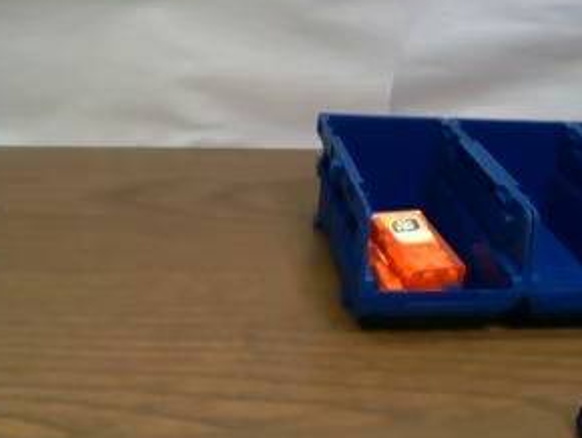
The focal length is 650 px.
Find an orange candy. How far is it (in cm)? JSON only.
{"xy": [418, 258], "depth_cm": 38.9}
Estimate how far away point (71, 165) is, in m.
0.576
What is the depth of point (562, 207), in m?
0.495
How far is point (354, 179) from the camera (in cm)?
40.0
